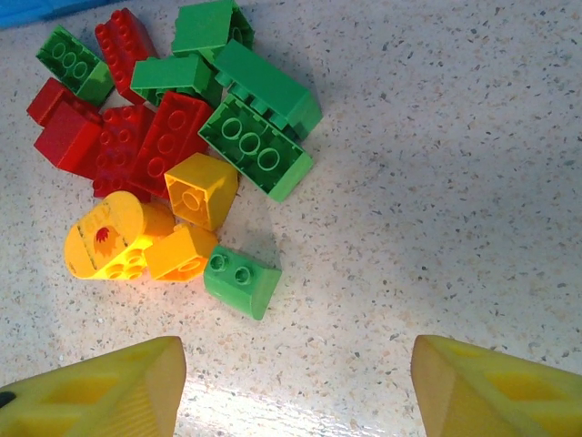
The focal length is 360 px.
Input: After a quarter turn clockwise of the image, which of the green sloped brick at (241, 280) or the legos lies closer to the right edge?
Output: The legos.
Input: If the camera panned right, would the legos's distance from the centre of the view grow?
Output: Yes.
